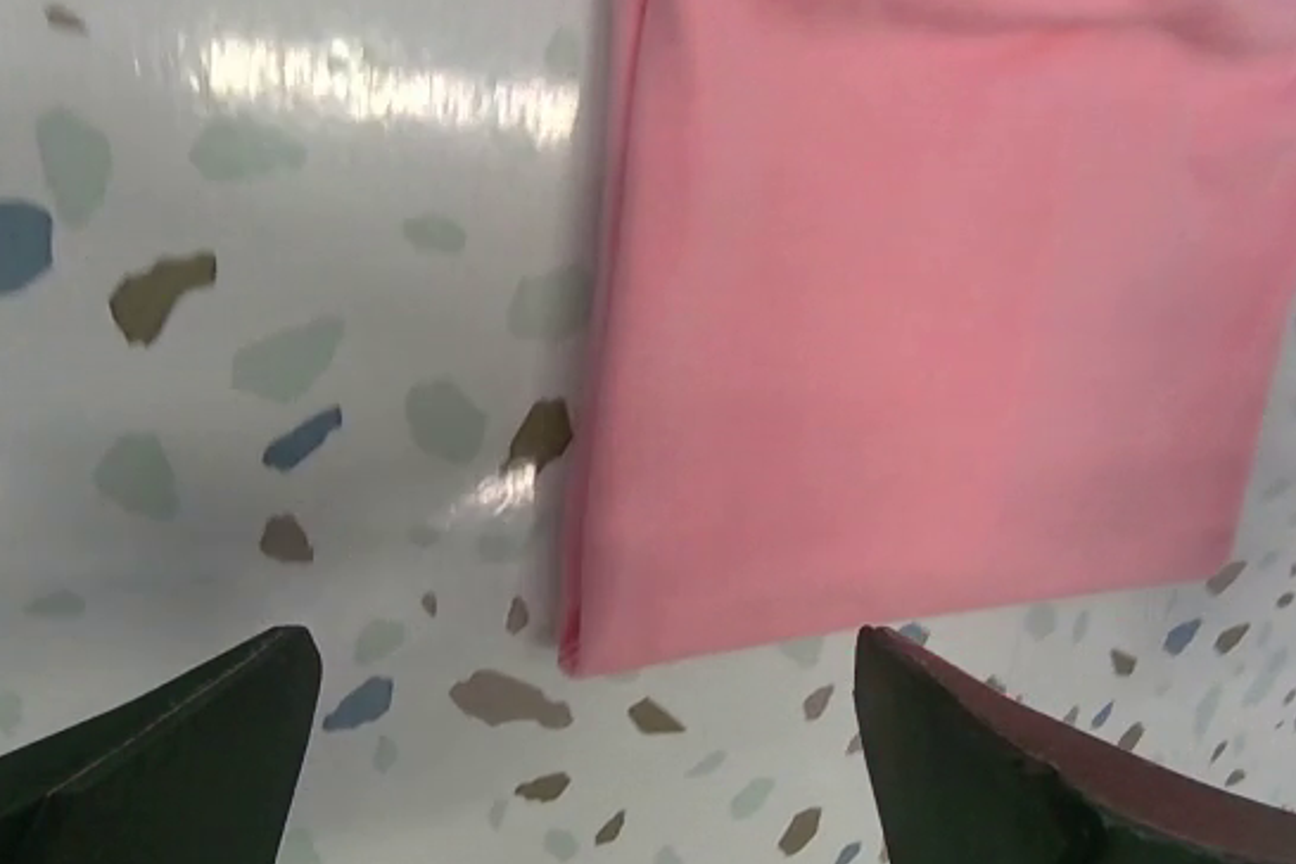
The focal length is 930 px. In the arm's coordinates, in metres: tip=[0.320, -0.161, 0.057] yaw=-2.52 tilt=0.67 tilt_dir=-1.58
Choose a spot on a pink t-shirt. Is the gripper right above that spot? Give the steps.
Pink t-shirt: at (950, 271)
Going straight down, the gripper lands at: (486, 539)
Gap right in the picture: about 0.119 m
Gap up in the picture: about 0.051 m
Picture right, in the arm's axes = (cos(yaw), sin(yaw)) = (cos(-2.52), sin(-2.52)) = (-0.813, -0.582)
Picture up, in the arm's axes = (-sin(yaw), cos(yaw)) = (0.582, -0.813)
Move = gap right * picture right + gap up * picture up = 0.119 * (-0.813, -0.582) + 0.051 * (0.582, -0.813) = (-0.067, -0.111) m
New position = tip + move = (0.320, -0.161) + (-0.067, -0.111) = (0.253, -0.272) m
Distance to move = sqrt((-0.067)^2 + (-0.111)^2) = 0.130 m
Lined up (within 0.02 m)? 0.130 >= 0.02, so no
